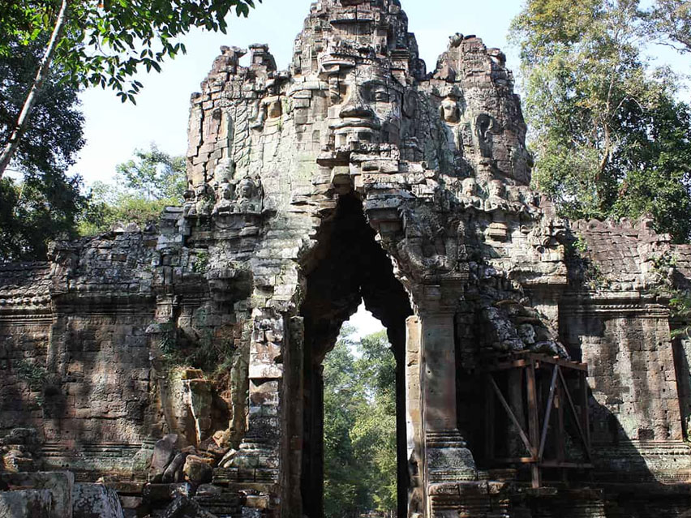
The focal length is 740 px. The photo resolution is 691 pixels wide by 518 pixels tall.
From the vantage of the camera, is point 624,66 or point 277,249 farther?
point 624,66

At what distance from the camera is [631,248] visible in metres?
14.6

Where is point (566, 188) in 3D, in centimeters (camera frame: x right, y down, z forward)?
(708, -226, 2378)

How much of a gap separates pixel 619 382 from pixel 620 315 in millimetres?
1244

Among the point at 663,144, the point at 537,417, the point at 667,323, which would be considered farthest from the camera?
the point at 663,144

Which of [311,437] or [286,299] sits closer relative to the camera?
[286,299]

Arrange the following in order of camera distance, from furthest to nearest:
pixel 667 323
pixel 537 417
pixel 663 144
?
pixel 663 144, pixel 667 323, pixel 537 417

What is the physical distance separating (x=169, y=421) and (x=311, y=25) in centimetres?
772

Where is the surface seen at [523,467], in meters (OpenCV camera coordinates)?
(2.80, 3.28, 11.69)

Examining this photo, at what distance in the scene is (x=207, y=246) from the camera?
13.0 m

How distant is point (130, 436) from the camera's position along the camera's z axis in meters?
13.1

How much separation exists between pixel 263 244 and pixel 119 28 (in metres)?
4.05

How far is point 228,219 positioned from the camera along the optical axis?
12.9 metres

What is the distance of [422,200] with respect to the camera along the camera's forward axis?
1188cm

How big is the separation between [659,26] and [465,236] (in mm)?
14441

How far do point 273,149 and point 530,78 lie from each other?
14190mm

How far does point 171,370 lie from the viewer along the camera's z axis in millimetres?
11987

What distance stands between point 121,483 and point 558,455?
21.4 feet

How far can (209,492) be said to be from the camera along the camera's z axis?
31.0 ft

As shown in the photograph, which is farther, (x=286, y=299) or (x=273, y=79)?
(x=273, y=79)

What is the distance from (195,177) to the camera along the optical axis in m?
14.2

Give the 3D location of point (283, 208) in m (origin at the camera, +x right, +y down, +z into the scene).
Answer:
(-1.06, -0.86, 12.69)

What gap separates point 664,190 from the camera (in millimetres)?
21284
